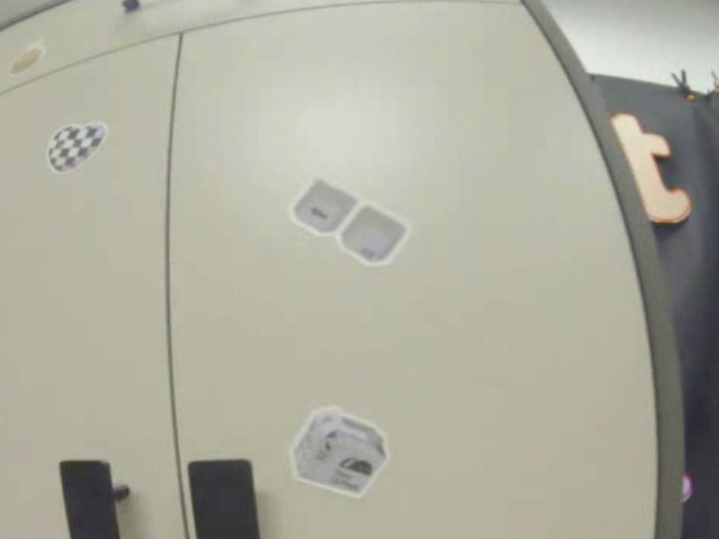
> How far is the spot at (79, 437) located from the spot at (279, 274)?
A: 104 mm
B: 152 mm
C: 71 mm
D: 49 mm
B
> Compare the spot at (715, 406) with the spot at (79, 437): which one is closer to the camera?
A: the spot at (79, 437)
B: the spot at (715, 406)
A
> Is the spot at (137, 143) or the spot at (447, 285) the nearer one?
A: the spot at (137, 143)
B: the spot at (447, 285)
B
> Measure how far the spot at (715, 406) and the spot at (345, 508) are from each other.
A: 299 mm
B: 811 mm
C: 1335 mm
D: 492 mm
B
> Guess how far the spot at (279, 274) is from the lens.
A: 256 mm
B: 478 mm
A
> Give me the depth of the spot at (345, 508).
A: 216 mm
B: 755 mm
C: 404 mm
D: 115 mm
A
